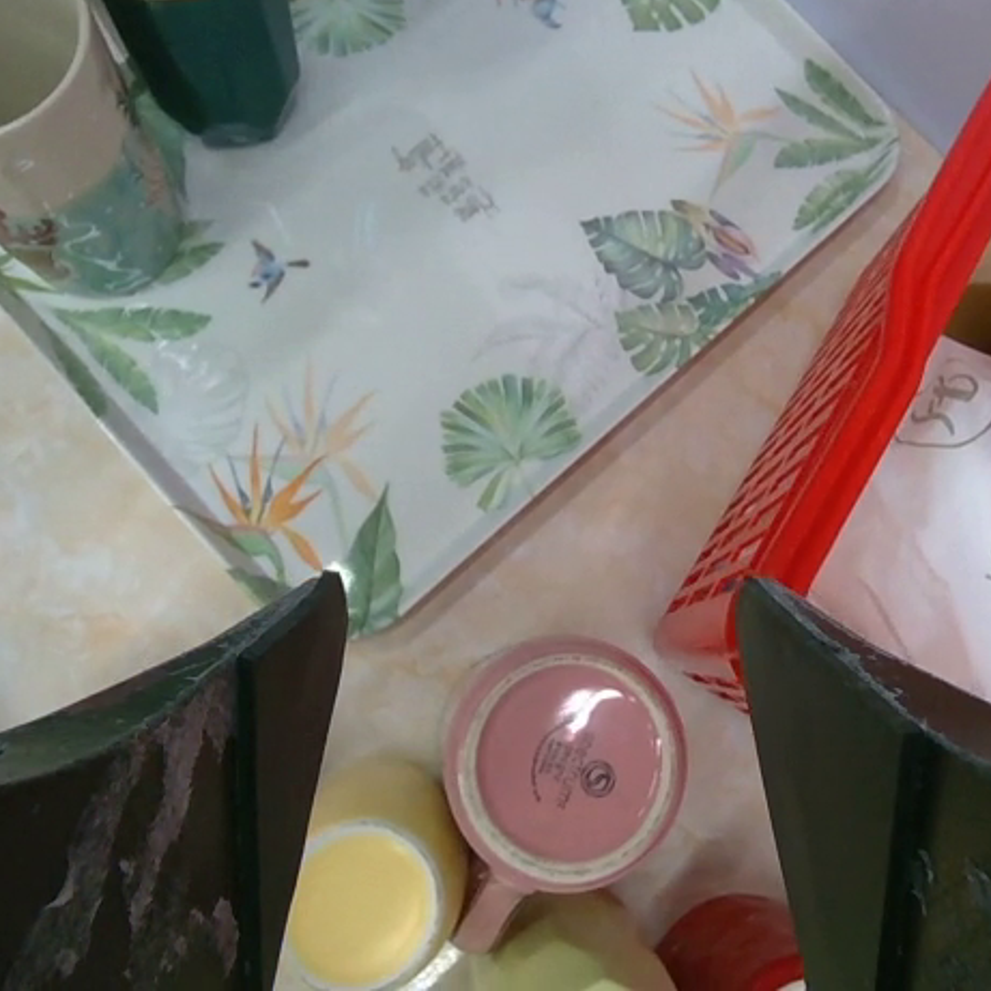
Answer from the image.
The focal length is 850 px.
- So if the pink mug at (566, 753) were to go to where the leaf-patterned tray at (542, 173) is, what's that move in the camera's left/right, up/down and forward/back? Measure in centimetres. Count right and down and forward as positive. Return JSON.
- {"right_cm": -1.2, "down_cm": -26.3, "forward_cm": 16.7}
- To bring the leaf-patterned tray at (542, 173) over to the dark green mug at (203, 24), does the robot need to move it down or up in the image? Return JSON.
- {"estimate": "up"}
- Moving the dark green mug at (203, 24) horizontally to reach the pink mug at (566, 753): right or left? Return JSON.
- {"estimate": "right"}
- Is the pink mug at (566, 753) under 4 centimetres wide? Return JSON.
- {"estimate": false}
